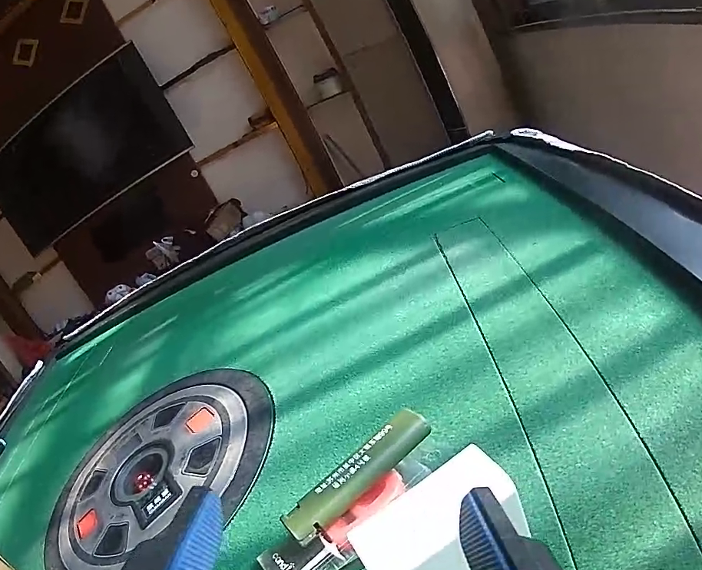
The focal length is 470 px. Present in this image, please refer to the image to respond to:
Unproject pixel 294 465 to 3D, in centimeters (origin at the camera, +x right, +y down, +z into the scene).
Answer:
(-3.3, 10.3, 25.5)

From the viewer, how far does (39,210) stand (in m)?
2.311

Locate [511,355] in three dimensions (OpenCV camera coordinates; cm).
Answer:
(9.2, 3.8, 25.8)

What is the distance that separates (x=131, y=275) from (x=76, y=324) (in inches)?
20.49

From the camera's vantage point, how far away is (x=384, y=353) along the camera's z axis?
0.314m

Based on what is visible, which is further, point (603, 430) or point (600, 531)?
point (603, 430)

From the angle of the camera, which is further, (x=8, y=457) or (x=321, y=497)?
(x=8, y=457)

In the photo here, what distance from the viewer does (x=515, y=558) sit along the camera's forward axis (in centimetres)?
7.7

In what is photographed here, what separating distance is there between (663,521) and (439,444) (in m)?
0.118

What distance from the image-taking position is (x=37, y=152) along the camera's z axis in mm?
2157

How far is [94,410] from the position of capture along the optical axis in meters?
0.459

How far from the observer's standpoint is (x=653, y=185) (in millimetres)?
329

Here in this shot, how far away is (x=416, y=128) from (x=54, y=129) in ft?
6.242

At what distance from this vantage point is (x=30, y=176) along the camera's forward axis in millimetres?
2210

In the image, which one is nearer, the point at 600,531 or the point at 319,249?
the point at 600,531

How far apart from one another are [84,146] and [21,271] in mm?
1025

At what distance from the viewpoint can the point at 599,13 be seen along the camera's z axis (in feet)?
3.898

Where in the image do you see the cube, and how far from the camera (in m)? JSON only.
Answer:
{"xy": [423, 545], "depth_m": 0.131}

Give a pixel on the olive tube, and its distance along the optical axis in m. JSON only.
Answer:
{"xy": [362, 468], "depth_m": 0.196}
